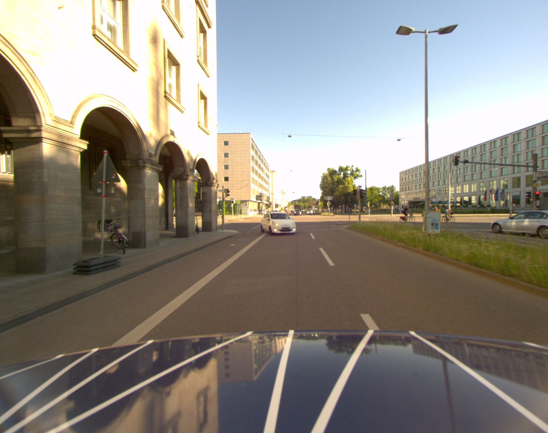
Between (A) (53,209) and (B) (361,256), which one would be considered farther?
(B) (361,256)

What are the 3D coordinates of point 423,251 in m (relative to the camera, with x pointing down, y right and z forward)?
(1.12, 4.76, 7.07)

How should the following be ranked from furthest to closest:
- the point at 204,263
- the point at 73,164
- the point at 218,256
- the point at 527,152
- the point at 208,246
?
the point at 527,152 > the point at 208,246 > the point at 218,256 > the point at 204,263 > the point at 73,164

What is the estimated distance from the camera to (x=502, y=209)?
55.8m

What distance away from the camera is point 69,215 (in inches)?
252

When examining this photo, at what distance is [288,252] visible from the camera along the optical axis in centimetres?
923

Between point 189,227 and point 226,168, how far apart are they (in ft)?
182

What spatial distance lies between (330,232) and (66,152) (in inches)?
538

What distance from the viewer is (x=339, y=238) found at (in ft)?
40.6

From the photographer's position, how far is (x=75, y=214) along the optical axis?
259 inches

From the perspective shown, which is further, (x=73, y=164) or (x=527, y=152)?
(x=527, y=152)

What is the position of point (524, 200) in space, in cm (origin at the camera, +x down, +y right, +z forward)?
(-420, 6770, 5809)

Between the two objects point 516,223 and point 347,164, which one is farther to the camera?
point 347,164

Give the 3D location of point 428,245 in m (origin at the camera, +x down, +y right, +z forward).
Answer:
(0.99, 5.26, 7.57)

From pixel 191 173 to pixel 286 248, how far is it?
7.12 metres

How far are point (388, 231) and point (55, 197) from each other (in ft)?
38.7

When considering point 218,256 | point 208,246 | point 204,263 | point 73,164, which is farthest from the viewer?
point 208,246

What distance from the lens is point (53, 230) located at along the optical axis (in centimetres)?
603

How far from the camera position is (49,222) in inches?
234

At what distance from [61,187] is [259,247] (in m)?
6.77

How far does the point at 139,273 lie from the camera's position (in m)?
6.58

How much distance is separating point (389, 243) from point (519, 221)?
9136 mm

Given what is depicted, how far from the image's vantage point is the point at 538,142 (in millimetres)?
53914
